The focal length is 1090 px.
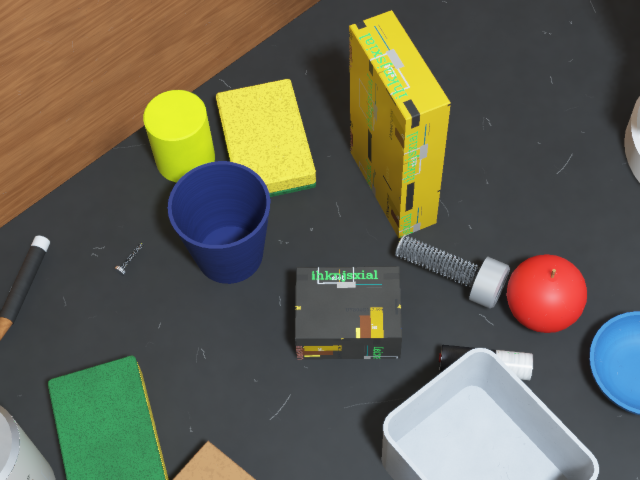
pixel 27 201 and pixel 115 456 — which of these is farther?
pixel 27 201

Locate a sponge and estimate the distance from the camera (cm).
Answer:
(268,135), 94.3 cm

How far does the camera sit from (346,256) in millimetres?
909

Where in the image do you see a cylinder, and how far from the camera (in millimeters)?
(178, 133), 896 millimeters

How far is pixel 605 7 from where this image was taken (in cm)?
103.5

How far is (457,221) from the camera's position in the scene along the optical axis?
3.028 feet

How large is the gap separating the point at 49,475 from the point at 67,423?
0.130 feet

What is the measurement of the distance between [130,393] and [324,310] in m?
0.160

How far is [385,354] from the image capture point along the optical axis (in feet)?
2.803

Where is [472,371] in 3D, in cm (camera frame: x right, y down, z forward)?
(11.5, 9.9, 82.0)

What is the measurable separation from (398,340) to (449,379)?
55mm

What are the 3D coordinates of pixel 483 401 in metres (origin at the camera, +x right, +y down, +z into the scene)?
(0.126, 0.125, 0.839)

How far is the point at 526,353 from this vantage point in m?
0.842

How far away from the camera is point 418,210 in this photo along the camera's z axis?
88.9cm

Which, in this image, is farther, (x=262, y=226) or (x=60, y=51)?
(x=60, y=51)

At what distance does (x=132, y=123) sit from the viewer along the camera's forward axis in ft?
4.580

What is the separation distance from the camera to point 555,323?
0.833 m

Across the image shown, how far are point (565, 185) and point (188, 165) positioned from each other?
0.325m

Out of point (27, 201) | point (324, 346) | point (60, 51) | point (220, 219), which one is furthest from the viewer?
point (27, 201)
